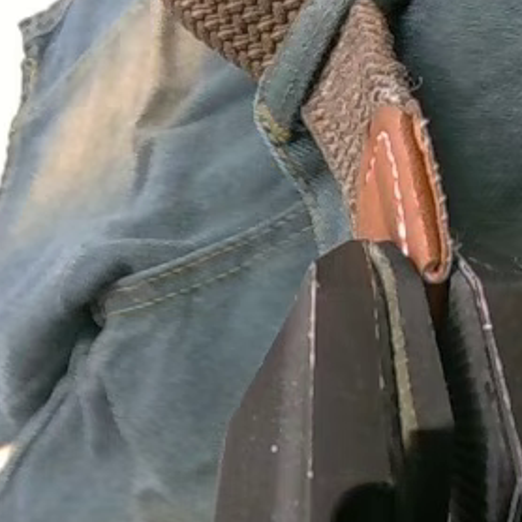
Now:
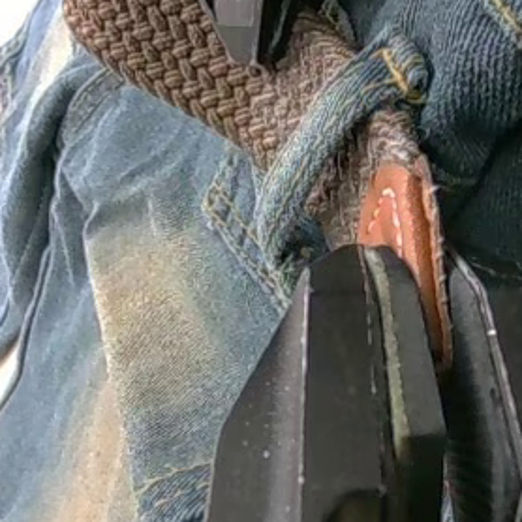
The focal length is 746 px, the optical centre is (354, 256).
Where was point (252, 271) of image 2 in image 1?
hidden
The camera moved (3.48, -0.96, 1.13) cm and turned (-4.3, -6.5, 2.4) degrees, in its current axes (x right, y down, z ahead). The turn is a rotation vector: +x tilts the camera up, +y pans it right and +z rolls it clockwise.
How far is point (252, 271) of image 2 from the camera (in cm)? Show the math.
Same point in image 1: hidden, so can't triangulate
Estimated depth ≈ 18.5 cm
